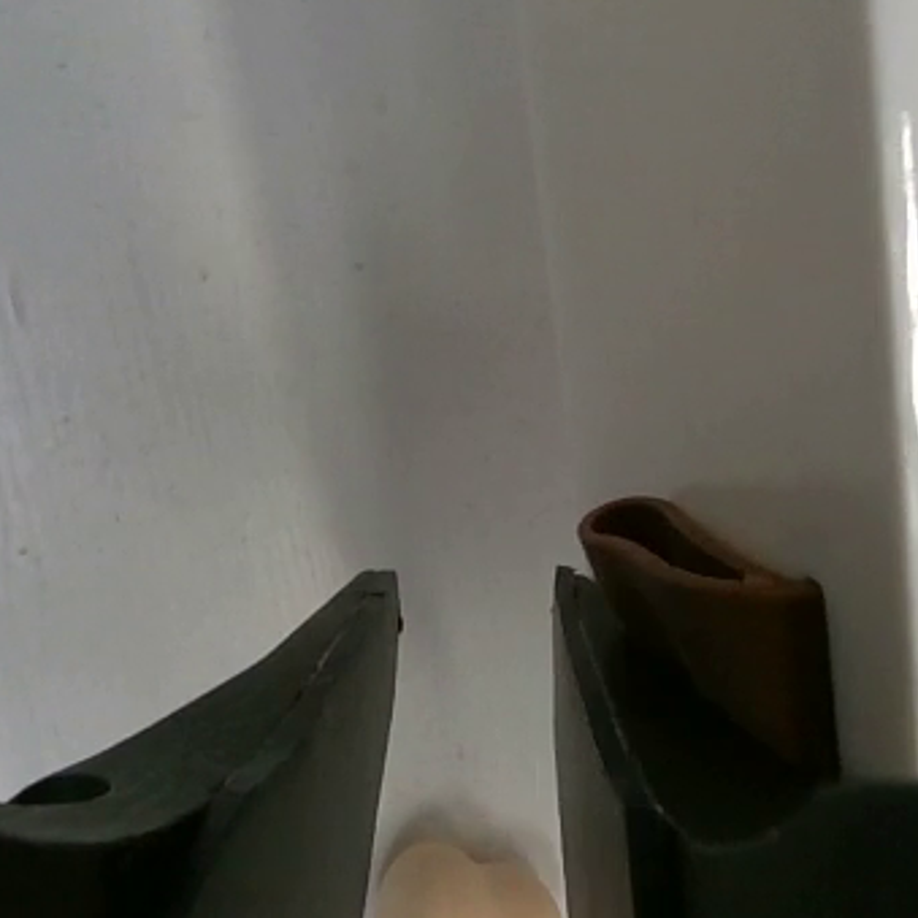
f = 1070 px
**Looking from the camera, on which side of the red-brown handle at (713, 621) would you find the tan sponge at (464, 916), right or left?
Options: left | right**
left

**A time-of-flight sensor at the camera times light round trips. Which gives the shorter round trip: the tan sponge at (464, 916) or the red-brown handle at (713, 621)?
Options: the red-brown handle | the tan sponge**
the red-brown handle

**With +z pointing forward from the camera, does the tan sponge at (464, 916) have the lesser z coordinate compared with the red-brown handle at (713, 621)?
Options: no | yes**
no

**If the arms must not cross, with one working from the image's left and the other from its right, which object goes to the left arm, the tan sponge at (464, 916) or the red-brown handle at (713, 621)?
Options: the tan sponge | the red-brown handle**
the tan sponge

